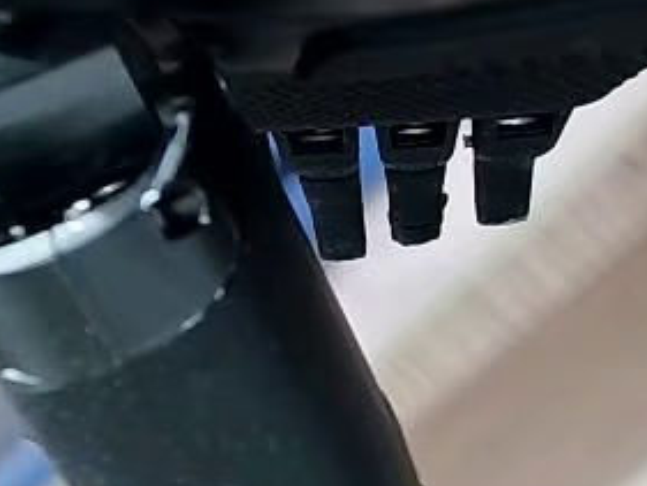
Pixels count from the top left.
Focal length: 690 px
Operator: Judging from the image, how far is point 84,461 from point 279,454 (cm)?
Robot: roughly 2.0 cm
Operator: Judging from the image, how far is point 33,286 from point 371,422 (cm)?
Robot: roughly 4.3 cm
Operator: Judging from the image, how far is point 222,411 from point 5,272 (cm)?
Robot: roughly 2.4 cm
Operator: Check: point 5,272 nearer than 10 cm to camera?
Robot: yes
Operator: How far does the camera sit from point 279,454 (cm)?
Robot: roughly 7.2 cm
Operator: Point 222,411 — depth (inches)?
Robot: roughly 2.7 in
